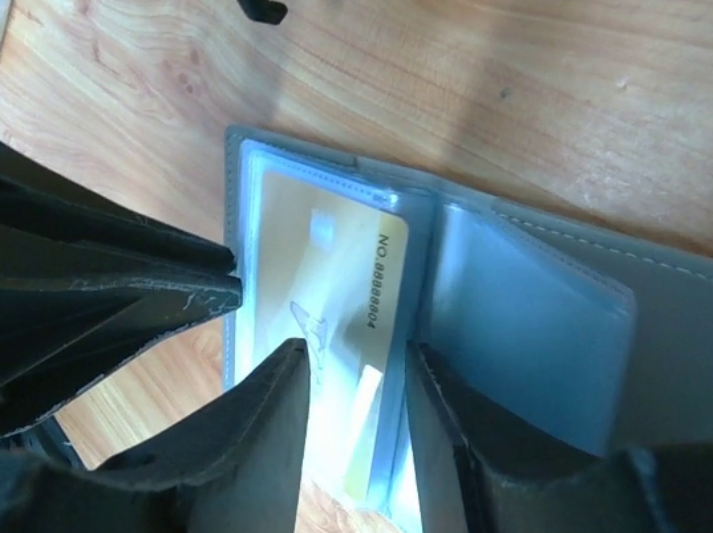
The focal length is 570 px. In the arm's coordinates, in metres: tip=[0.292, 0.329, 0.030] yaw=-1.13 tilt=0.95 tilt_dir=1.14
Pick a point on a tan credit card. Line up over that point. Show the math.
Tan credit card: at (332, 241)
Going straight down, the gripper lands at: (353, 348)
Gap right in the picture ≈ -0.006 m
Gap up in the picture ≈ 0.028 m
Picture right, in the arm's axes = (cos(yaw), sin(yaw)) = (cos(-1.13), sin(-1.13)) = (0.427, -0.904)
Picture up, in the arm's axes = (-sin(yaw), cos(yaw)) = (0.904, 0.427)
Move = gap right * picture right + gap up * picture up = -0.006 * (0.427, -0.904) + 0.028 * (0.904, 0.427) = (0.023, 0.017) m
New position = tip + move = (0.292, 0.329) + (0.023, 0.017) = (0.315, 0.346) m
Distance to move = sqrt(0.023^2 + 0.017^2) = 0.029 m
Lined up already (within 0.02 m)? 0.029 >= 0.02, so no
